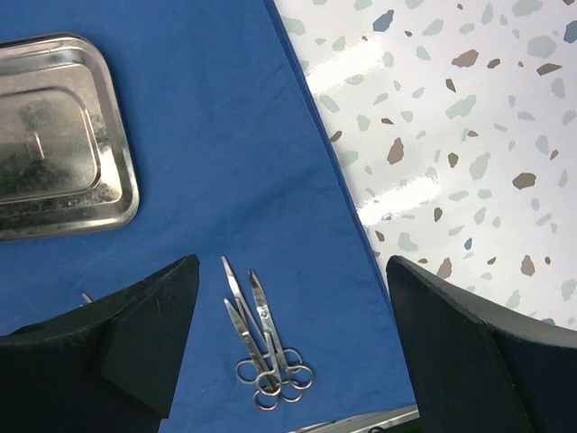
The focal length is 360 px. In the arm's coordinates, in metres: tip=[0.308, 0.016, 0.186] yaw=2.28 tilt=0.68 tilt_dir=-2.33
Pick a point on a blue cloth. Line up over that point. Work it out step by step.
Blue cloth: at (241, 182)
Spot straight below the gripper: (310, 204)
Offset right in the picture ≈ -0.061 m
Offset up in the picture ≈ 0.019 m
Picture right, in the arm's axes = (cos(yaw), sin(yaw)) = (cos(2.28), sin(2.28)) = (-0.651, 0.759)
Picture up, in the arm's axes = (-sin(yaw), cos(yaw)) = (-0.759, -0.651)
Move = offset right · picture right + offset up · picture up = -0.061 · (-0.651, 0.759) + 0.019 · (-0.759, -0.651) = (0.025, -0.059) m
Goal = tip + move = (0.308, 0.016) + (0.025, -0.059) = (0.333, -0.043) m
Length of the move = √(0.025² + (-0.059)²) = 0.064 m
Lined up to begin with (within 0.02 m)? 0.064 ≥ 0.02, so no
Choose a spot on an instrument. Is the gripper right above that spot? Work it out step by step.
Instrument: at (275, 381)
Spot straight below the gripper: (310, 204)
Offset right in the picture ≈ -0.036 m
Offset up in the picture ≈ -0.184 m
Picture right, in the arm's axes = (cos(yaw), sin(yaw)) = (cos(2.28), sin(2.28)) = (-0.651, 0.759)
Picture up, in the arm's axes = (-sin(yaw), cos(yaw)) = (-0.759, -0.651)
Move = offset right · picture right + offset up · picture up = -0.036 · (-0.651, 0.759) + (-0.184) · (-0.759, -0.651) = (0.163, 0.092) m
Goal = tip + move = (0.308, 0.016) + (0.163, 0.092) = (0.471, 0.108) m
Length of the move = √(0.163² + 0.092²) = 0.187 m
Lined up (within 0.02 m)? 0.187 ≥ 0.02, so no
